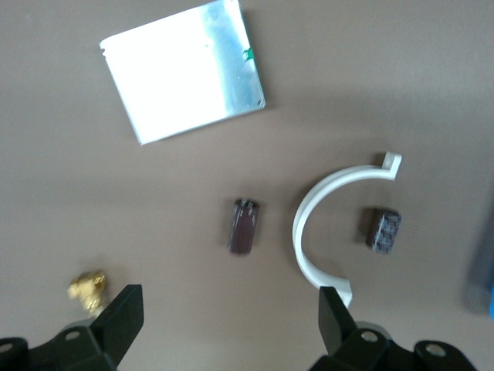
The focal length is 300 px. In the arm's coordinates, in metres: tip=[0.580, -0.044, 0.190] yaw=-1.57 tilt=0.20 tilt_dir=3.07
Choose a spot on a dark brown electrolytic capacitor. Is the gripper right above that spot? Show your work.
Dark brown electrolytic capacitor: pixel (245, 210)
Going straight down, the gripper lands at: (242, 193)
Gap right in the image ≈ 0.004 m
Gap up in the image ≈ -0.013 m
Image right, in the arm's axes = (cos(yaw), sin(yaw)) = (cos(-1.57), sin(-1.57)) = (0.001, -1.000)
Image up, in the arm's axes = (-sin(yaw), cos(yaw)) = (1.000, 0.001)
Move = gap right × image right + gap up × image up = 0.004 × (0.001, -1.000) + (-0.013) × (1.000, 0.001) = (-0.013, -0.004) m
Goal = tip + move = (0.580, -0.044) + (-0.013, -0.004) = (0.567, -0.048) m
Distance to move = √((-0.013)² + (-0.004)²) = 0.014 m
Lined up (within 0.02 m)? 0.014 < 0.02, so yes
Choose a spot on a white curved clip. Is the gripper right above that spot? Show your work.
White curved clip: pixel (387, 171)
Going straight down, the gripper lands at: (242, 193)
Gap right in the image ≈ 0.156 m
Gap up in the image ≈ 0.030 m
Image right, in the arm's axes = (cos(yaw), sin(yaw)) = (cos(-1.57), sin(-1.57)) = (0.001, -1.000)
Image up, in the arm's axes = (-sin(yaw), cos(yaw)) = (1.000, 0.001)
Move = gap right × image right + gap up × image up = 0.156 × (0.001, -1.000) + 0.030 × (1.000, 0.001) = (0.030, -0.156) m
Goal = tip + move = (0.580, -0.044) + (0.030, -0.156) = (0.610, -0.200) m
Distance to move = √(0.030² + (-0.156)²) = 0.159 m
Lined up (within 0.02 m)? 0.159 ≥ 0.02, so no
